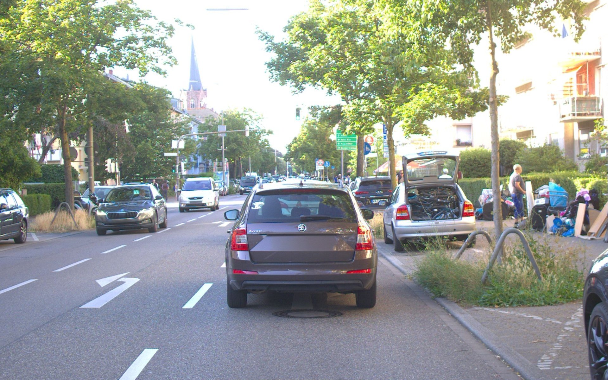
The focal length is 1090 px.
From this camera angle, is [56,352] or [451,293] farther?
[451,293]

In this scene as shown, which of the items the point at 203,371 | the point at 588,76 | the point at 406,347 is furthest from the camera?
the point at 588,76

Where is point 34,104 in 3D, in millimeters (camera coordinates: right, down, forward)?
(-8276, -2507, 33582)

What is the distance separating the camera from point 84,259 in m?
21.8

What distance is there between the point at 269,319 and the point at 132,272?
637 cm

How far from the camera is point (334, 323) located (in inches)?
453

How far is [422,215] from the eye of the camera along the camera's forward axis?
22191 mm

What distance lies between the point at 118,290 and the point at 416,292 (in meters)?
4.06

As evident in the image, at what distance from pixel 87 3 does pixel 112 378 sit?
27.2 metres

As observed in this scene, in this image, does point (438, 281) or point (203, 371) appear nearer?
point (203, 371)

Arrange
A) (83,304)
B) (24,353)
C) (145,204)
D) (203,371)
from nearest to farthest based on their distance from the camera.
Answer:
(203,371)
(24,353)
(83,304)
(145,204)

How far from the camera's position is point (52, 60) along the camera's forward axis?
129 feet

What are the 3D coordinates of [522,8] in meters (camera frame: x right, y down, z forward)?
(3.22, -2.57, 15.79)

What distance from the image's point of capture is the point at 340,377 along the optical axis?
8.44m

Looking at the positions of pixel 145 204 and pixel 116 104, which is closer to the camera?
pixel 145 204

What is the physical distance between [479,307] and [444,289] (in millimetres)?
1264

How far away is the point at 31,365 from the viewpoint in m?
8.82

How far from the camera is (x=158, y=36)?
34.9m

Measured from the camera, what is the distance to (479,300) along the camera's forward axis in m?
12.8

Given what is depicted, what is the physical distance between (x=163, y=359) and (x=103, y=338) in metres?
1.26

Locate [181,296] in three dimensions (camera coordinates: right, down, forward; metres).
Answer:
(-1.57, 1.43, 14.14)

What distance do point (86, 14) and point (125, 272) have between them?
17771 millimetres

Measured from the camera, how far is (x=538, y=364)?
889cm
